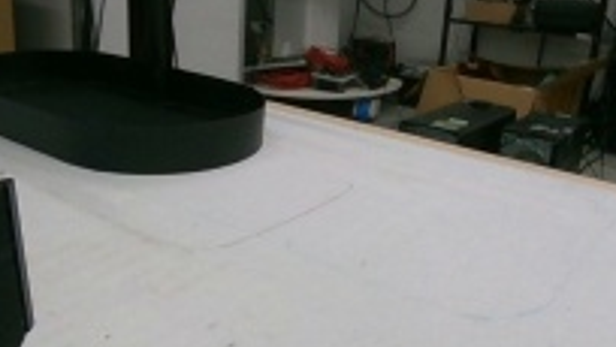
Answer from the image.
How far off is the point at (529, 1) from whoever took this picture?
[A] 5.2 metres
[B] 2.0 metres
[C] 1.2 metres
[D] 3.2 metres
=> [D]
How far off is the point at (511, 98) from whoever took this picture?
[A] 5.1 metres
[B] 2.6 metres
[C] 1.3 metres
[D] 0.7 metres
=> [B]
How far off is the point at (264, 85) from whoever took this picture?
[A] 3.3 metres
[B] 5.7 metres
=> [A]
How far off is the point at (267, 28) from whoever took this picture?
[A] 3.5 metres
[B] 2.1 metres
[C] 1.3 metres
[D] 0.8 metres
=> [A]
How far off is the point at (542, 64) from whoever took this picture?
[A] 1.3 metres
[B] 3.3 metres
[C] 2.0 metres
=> [B]
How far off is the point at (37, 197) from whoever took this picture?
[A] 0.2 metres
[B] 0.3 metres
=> [B]
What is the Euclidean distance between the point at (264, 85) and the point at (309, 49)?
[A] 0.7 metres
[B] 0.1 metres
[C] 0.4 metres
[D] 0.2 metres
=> [C]
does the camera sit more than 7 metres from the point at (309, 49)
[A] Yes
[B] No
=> [B]
